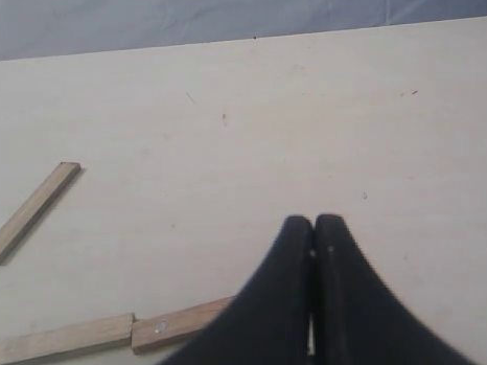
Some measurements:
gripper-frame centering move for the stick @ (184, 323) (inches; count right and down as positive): -3.1, 6.2
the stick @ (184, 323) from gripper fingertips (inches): 9.2
